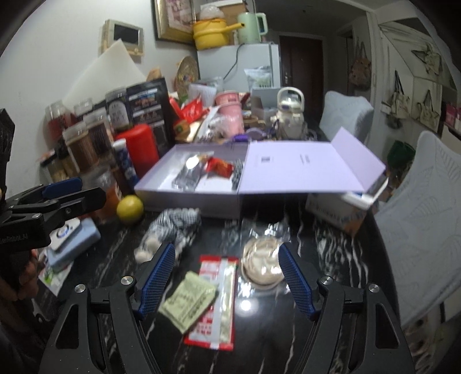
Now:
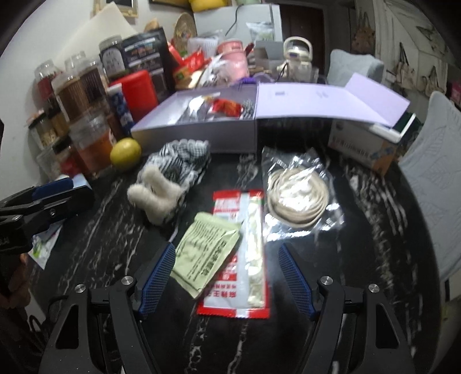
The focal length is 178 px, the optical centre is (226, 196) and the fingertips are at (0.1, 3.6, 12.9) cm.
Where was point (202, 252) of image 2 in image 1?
[189, 302]
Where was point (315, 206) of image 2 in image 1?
[277, 273]
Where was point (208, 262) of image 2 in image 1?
[192, 310]
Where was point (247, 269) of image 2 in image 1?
[220, 316]
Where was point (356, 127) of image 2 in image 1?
[329, 195]
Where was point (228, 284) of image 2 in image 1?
[205, 325]
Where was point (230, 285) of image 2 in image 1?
[207, 326]
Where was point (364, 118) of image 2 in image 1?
[338, 187]
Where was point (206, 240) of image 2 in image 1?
[192, 294]
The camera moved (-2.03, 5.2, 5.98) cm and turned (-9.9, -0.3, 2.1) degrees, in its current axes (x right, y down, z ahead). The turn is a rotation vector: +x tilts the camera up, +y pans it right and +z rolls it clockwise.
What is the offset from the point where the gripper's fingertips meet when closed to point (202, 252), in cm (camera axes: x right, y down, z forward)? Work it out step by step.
Match in image 1: (189, 302)
Lens distortion: too large to triangulate
Depth ≈ 15.4 cm
Right of the camera ≈ -2.2 cm
Down from the camera ≈ 5.1 cm
From the fingertips = (right, down, depth) - fingertips = (-2.2, 5.1, 15.4) - (0.1, 3.6, 12.9) = (-2.3, 1.5, 2.5) cm
Would the fingertips close on that exact spot? no
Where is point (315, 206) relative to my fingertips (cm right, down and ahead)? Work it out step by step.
Match in image 1: (277, 273)
Lens distortion: noticeable, but triangulation still works here
Corrected for the turn = (277, 273) rotated by (9.9, 0.3, -2.1) degrees = (277, 237)
Parallax in x = 277 - 315 = -38 px
Pixels from centre = 277 - 226 = 51 px
Depth = (focal length × move right - pixels from centre × move ahead) / parallax = (178 × (-2.03) - 51 × 5.98) / (-38) = (-361.34 - 304.98) / (-38) = -666.32 / (-38) = 17.5 cm
Right of the camera ≈ 9.6 cm
Down from the camera ≈ 1.2 cm
From the fingertips = (right, down, depth) - fingertips = (9.6, 1.2, 17.5) - (0.1, 3.6, 12.9) = (9.5, -2.4, 4.6) cm
Would the fingertips close on that exact spot? no
